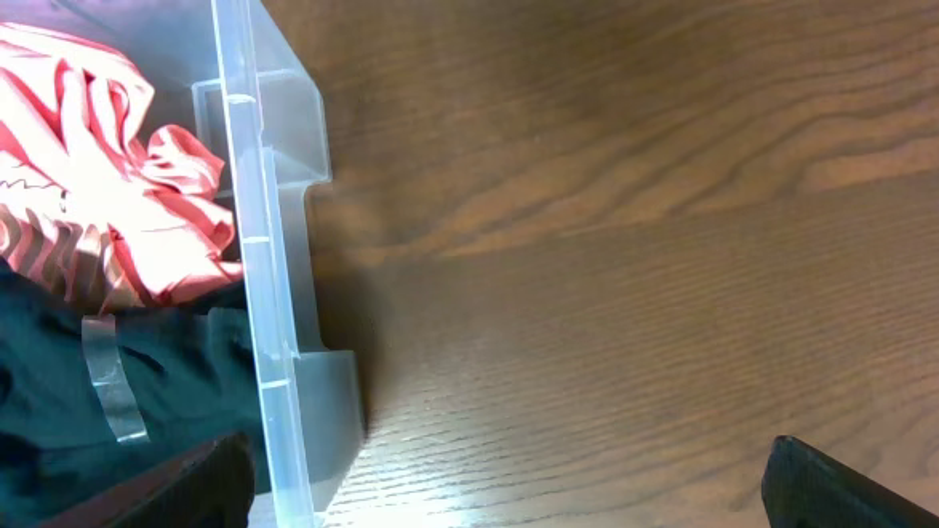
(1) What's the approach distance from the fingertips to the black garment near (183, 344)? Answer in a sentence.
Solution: The black garment near (183, 344) is 12.9 centimetres ahead.
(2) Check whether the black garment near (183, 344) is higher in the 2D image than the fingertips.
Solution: Yes.
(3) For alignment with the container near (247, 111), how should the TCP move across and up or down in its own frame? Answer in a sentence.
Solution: To center the container near (247, 111) on the tool axis, the gripper moves 9.6 centimetres left and 5.1 centimetres up.
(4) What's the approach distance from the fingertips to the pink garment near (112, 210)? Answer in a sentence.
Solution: The pink garment near (112, 210) is 17.3 centimetres ahead.
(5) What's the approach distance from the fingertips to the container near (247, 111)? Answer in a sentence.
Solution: The container is 12.5 centimetres ahead.
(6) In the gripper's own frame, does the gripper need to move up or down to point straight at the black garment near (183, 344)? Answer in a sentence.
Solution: In the gripper frame, pointing straight at the black garment near (183, 344) requires the gripper to move down.
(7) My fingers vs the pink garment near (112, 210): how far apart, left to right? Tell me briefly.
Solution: Roughly 19.6 centimetres left for the pink garment near (112, 210).
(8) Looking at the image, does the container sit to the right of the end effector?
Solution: No
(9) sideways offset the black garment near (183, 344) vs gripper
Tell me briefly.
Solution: Probably 14.8 centimetres left.
